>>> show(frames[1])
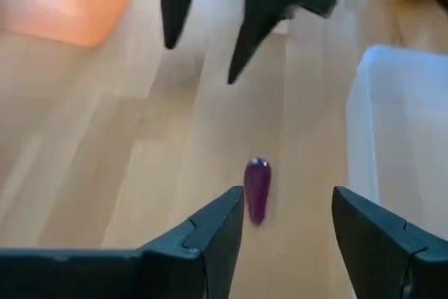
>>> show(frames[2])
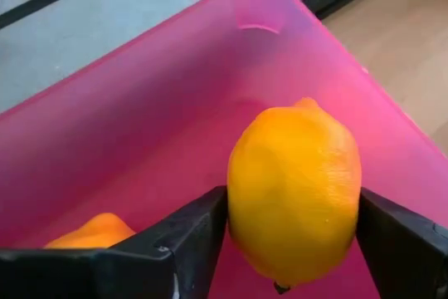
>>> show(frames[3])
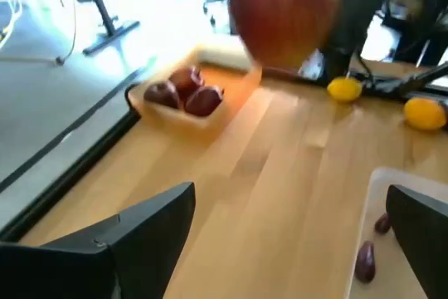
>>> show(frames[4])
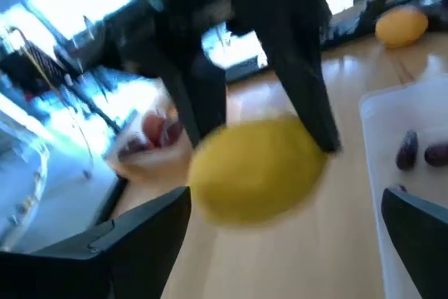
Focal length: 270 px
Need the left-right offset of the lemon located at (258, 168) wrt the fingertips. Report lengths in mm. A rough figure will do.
Left 13mm.
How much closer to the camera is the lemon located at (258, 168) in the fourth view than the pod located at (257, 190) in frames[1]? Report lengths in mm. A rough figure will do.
119mm.
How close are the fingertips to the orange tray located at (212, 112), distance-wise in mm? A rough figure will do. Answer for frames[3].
About 384mm.
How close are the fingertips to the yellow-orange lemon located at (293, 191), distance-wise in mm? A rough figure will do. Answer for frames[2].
About 27mm.
